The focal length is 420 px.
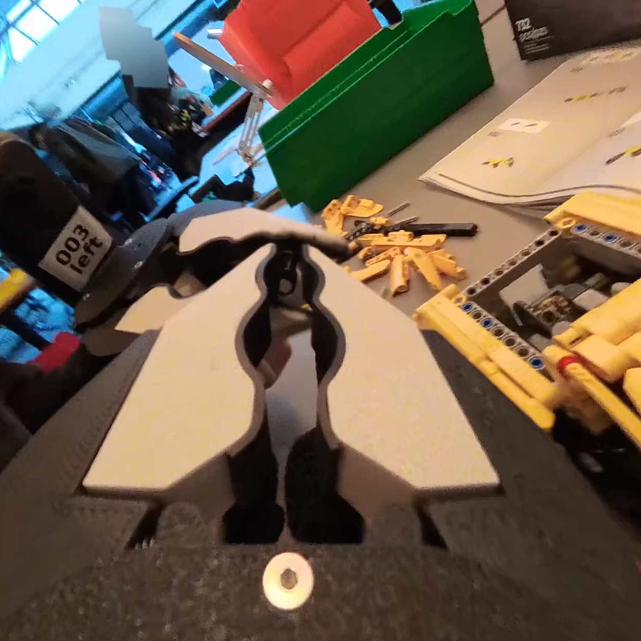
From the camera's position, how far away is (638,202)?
19.4cm

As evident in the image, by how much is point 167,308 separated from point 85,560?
124mm

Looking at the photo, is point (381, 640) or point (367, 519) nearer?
point (381, 640)

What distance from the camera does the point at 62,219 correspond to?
8.12 inches

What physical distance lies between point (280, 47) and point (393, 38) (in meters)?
0.42

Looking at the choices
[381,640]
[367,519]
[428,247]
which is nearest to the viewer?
[381,640]

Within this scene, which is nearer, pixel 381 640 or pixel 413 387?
pixel 381 640

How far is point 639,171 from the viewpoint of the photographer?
21.8 cm

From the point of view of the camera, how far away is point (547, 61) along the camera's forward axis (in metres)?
0.45

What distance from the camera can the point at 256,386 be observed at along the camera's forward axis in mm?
81

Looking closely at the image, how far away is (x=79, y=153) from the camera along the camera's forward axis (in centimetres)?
222.9

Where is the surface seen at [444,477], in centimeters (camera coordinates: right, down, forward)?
(1.9, 2.4, 6.8)

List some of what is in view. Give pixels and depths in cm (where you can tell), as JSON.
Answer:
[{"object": "small black connector", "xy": [284, 277]}, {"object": "green bin", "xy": [379, 103], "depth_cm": 46.7}]

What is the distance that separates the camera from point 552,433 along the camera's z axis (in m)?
0.18

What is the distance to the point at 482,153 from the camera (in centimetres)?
38.4

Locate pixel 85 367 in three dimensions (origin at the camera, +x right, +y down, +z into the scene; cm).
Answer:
(-19.0, 3.6, 32.7)

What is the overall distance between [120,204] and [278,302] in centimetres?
288.1

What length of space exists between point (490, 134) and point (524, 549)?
424 mm
